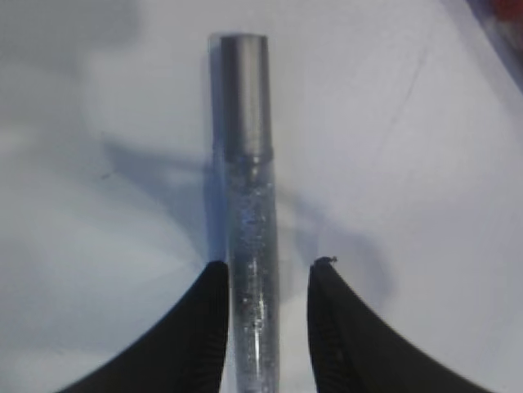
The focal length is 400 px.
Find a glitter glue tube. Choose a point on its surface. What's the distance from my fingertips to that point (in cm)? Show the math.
Where the fingertips would meet: at (269, 289), depth ≈ 12.0 cm
Glitter glue tube: at (248, 155), depth ≈ 10.8 cm
Forward = object depth - fingertip depth = 10.8 - 12.0 = -1.2 cm
Right of the fingertips ≈ -0.6 cm
Down from the fingertips ≈ -3.9 cm
Straight-line distance = √(forward² + right² + down²) = √((-1.2)² + (-0.6)² + (-3.9)²) = 4.1 cm
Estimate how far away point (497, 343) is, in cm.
14.4
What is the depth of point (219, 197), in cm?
11.9
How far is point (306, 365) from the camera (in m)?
0.141
